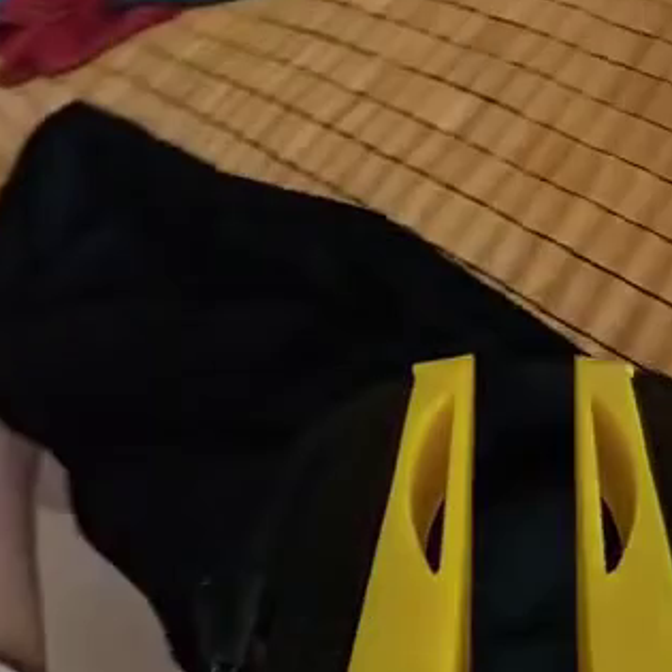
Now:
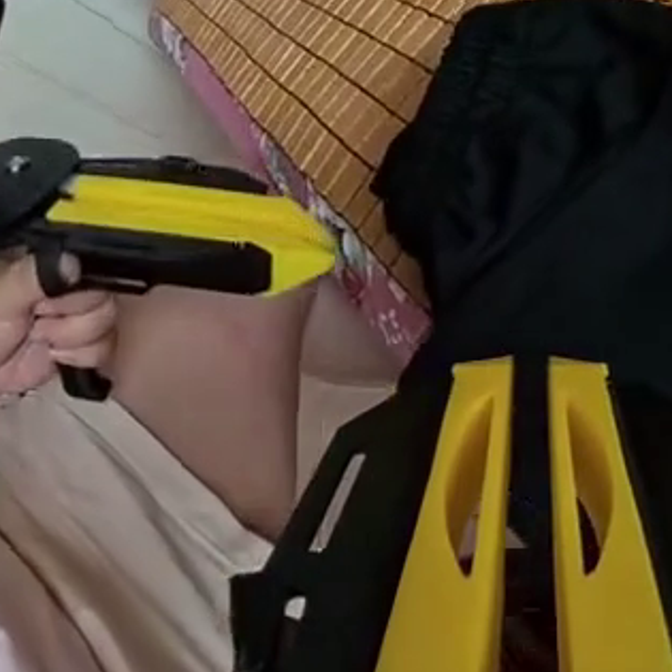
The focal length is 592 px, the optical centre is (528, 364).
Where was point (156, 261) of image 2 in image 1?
moved
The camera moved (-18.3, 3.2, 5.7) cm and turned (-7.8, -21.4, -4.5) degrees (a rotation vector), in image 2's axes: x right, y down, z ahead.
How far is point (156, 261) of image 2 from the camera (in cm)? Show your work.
Match in image 1: it moved, so can't triangulate
Depth ≈ 18.1 cm
